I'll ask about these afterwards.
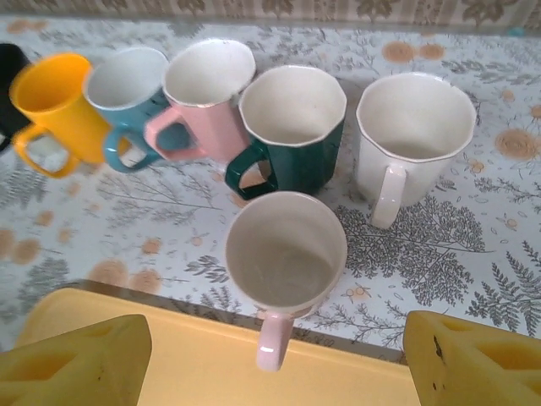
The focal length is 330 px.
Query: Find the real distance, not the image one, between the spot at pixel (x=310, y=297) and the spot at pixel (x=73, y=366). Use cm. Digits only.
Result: 24.8
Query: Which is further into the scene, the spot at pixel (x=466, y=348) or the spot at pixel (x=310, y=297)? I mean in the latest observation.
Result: spot at pixel (x=310, y=297)
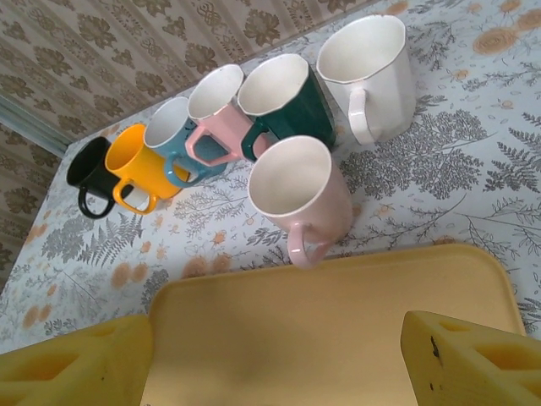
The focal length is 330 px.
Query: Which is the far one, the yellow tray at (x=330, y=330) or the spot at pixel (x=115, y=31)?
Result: spot at pixel (x=115, y=31)
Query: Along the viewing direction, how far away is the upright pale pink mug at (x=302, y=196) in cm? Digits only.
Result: 34.4
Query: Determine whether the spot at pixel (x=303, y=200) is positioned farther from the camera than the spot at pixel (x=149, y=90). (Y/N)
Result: N
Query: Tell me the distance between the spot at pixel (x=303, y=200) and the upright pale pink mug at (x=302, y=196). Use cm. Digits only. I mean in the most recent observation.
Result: 0.7
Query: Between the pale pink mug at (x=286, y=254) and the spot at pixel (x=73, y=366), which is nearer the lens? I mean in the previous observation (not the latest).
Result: spot at pixel (x=73, y=366)
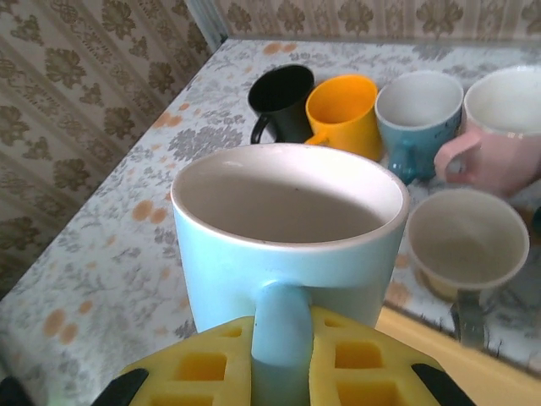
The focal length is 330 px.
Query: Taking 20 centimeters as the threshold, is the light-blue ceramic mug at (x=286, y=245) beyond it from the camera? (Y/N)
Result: N
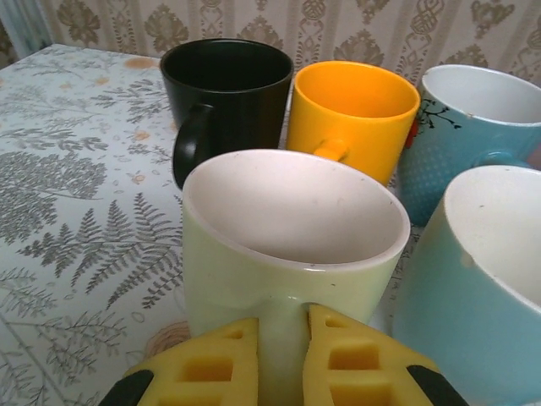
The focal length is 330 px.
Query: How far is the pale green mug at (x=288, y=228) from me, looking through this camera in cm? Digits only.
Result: 16.1
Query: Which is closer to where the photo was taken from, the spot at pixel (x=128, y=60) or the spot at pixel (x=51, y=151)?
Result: spot at pixel (x=51, y=151)
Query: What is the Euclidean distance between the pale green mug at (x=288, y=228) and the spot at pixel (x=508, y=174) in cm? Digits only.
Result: 10.2
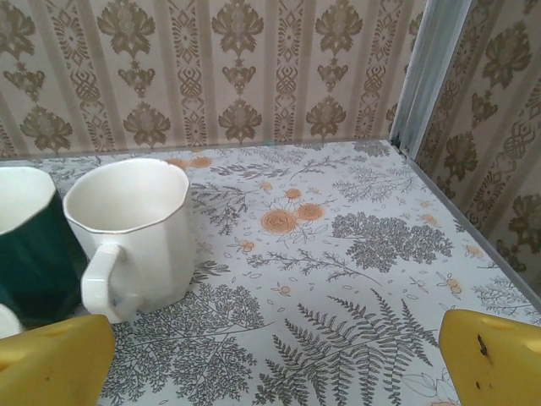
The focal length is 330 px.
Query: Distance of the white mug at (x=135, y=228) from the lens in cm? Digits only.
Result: 20.5
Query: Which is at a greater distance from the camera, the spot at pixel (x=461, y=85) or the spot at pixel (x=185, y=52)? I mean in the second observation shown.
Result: spot at pixel (x=185, y=52)
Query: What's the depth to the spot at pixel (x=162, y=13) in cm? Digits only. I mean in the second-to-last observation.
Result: 46.9
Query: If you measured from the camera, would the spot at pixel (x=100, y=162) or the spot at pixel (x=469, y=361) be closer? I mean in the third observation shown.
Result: spot at pixel (x=469, y=361)
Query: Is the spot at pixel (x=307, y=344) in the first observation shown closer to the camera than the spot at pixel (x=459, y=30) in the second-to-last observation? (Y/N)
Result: Y
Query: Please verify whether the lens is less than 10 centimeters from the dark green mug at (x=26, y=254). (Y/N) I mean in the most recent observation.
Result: N
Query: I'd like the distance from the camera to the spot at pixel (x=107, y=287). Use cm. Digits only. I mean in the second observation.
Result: 49.5
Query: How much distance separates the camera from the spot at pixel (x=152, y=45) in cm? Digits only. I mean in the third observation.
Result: 69.3
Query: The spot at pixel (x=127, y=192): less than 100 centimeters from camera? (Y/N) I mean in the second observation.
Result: Y
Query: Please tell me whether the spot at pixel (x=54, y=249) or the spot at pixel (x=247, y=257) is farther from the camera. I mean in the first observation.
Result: spot at pixel (x=54, y=249)
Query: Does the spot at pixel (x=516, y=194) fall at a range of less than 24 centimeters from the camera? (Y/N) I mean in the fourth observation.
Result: Y
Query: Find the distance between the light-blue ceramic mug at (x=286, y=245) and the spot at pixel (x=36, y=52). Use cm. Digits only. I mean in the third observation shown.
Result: 65.9
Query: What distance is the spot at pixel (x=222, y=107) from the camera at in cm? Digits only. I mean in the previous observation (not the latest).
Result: 19.2
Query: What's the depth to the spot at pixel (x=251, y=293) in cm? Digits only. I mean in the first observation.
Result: 22.0
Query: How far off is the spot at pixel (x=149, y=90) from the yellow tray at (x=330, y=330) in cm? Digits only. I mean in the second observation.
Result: 64.9
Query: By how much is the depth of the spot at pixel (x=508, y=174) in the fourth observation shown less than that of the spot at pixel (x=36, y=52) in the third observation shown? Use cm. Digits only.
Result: 39.7
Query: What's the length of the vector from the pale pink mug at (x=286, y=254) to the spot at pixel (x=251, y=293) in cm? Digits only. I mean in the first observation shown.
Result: 8.9
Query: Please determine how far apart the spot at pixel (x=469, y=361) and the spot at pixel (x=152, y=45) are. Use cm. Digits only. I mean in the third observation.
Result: 75.5
